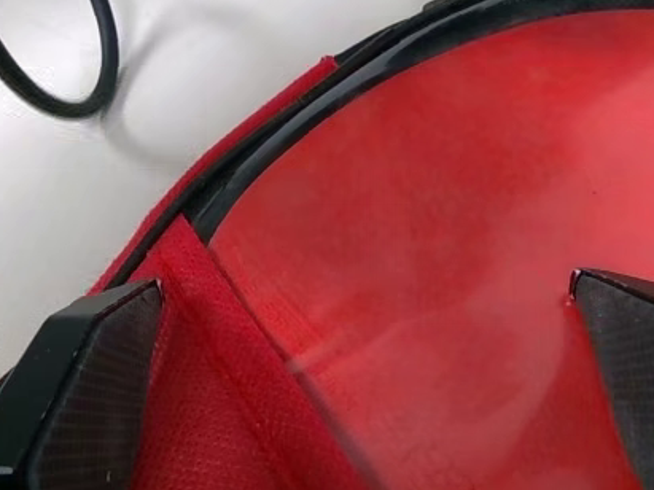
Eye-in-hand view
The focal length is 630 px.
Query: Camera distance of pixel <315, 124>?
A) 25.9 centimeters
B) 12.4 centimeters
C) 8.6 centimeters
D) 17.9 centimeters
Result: B)
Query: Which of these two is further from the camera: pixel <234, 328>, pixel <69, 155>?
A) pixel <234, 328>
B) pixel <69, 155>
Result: B)
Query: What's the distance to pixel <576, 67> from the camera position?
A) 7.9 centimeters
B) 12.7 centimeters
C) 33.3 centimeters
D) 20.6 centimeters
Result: B)
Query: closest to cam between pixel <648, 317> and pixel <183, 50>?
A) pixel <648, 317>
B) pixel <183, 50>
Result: A)
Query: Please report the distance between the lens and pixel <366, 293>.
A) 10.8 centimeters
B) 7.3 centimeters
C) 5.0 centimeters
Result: A)
